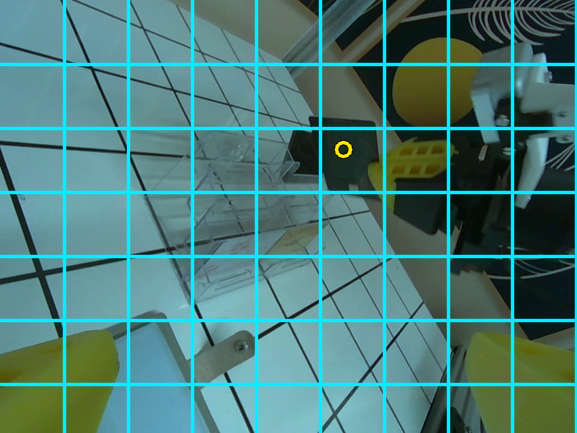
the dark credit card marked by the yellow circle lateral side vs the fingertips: right
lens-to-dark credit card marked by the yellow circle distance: 29.4 cm
